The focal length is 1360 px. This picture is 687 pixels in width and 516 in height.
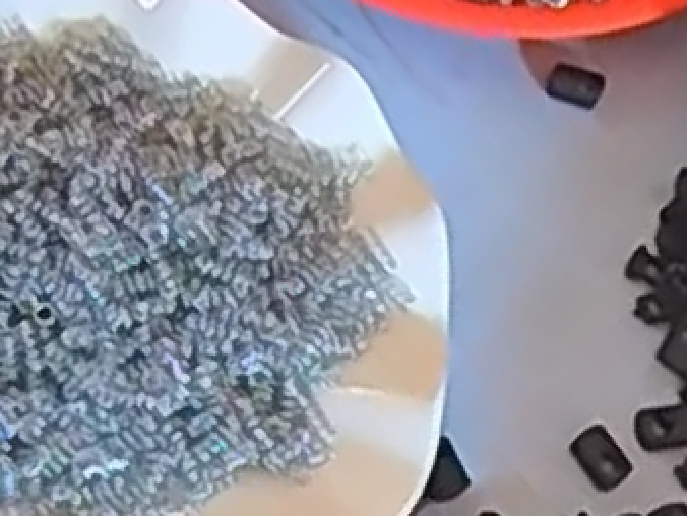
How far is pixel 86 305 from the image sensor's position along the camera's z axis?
1.070ft

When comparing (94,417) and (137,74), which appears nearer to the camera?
(94,417)

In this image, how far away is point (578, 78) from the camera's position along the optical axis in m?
0.394

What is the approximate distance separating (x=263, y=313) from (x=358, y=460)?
0.138 feet

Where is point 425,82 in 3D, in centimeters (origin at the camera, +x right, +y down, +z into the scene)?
(2.4, -5.2, 40.0)

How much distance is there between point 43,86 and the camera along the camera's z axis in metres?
0.351

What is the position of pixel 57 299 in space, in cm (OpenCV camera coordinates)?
(-6.9, 1.0, 32.6)

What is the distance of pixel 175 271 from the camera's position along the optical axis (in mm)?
332

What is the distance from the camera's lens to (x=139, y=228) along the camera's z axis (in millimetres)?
333

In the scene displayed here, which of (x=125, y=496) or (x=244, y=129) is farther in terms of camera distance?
(x=244, y=129)

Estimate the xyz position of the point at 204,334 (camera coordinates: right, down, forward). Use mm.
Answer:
(-34, 19, 329)

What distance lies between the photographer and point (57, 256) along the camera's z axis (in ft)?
1.075

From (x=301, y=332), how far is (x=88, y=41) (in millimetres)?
100

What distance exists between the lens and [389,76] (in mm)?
399

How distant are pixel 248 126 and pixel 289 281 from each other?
48 mm

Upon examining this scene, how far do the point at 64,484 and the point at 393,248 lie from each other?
0.100 metres

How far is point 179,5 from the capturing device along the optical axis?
14.65 inches

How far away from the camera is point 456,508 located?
1.119 ft

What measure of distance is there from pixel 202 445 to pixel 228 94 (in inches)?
3.88

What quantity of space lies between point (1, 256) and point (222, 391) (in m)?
0.063
